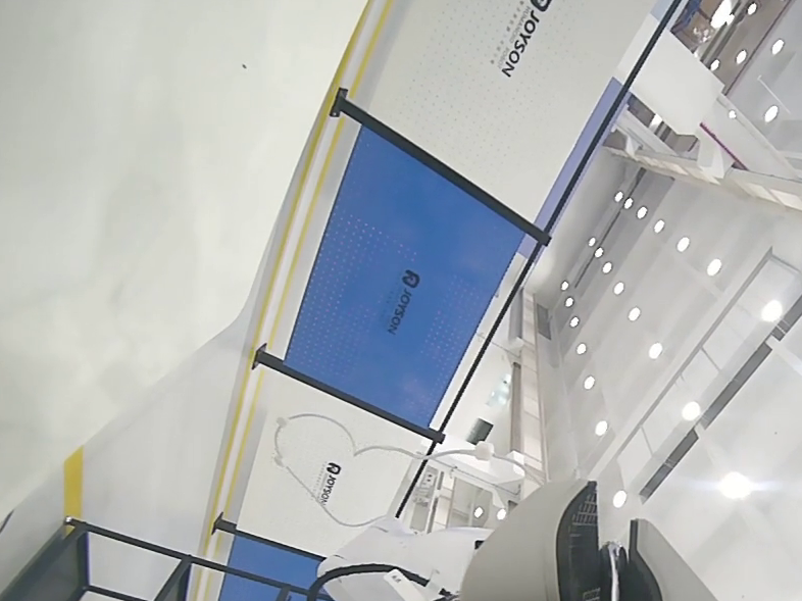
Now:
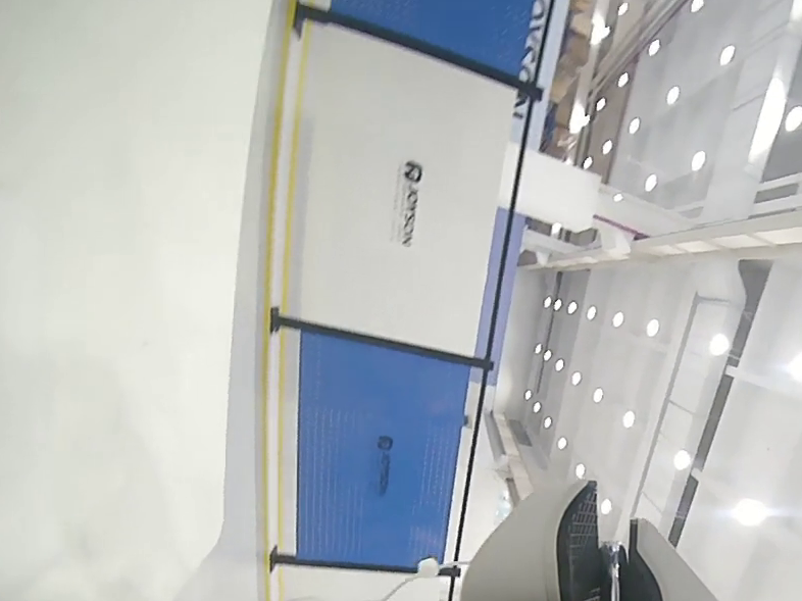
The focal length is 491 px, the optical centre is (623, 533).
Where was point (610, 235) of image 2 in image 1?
[710, 151]
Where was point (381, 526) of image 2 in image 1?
[378, 364]
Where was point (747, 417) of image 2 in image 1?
[769, 394]
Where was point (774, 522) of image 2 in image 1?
[754, 504]
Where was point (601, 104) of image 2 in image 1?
[752, 9]
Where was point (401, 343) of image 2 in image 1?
[462, 179]
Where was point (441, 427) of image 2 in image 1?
[471, 285]
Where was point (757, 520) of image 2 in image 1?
[739, 496]
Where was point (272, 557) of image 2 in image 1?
[258, 355]
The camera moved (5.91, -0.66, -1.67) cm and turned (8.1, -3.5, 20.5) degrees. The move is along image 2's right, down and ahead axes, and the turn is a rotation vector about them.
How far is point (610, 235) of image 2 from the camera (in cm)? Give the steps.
Match in image 1: (710, 151)
Lens distortion: too large to triangulate
Depth by eye ~ 1174.9 cm
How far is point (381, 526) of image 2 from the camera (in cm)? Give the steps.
Match in image 1: (378, 364)
Lens distortion: small
Without the rotation = (378, 364) rotated by (-8.1, 3.5, -20.5) degrees = (390, 526)
Shift in x = 390 - 381 = 9 px, too small to triangulate
Depth by eye ~ 335.0 cm
